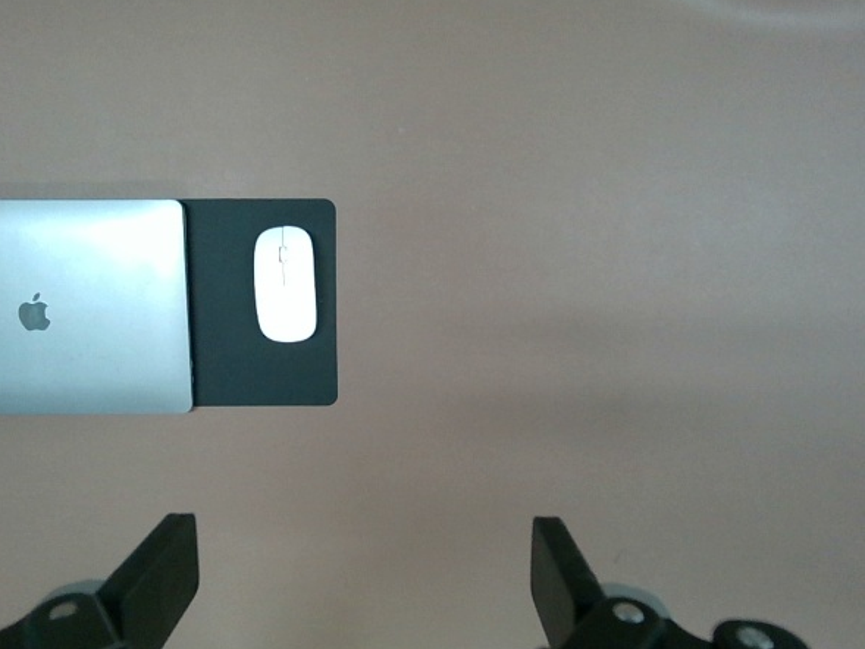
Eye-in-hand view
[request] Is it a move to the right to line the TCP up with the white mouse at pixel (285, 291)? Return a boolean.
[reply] False
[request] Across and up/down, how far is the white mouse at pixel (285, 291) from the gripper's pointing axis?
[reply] Left: 103 millimeters; up: 66 millimeters.
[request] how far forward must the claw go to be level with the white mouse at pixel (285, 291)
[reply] 403 millimeters.
